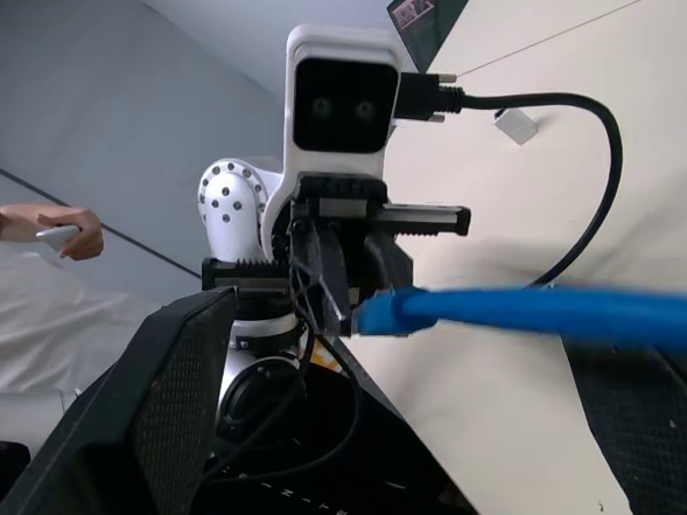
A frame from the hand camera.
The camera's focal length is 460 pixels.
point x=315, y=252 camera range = 17.4 centimetres.
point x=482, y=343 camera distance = 31.1 centimetres.
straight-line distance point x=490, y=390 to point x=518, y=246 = 10.6 centimetres.
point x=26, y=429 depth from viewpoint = 32.2 centimetres.
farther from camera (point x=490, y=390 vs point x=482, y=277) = Point x=482, y=277.
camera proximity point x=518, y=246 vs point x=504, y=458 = Point x=504, y=458.
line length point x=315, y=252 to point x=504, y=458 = 16.9 centimetres.
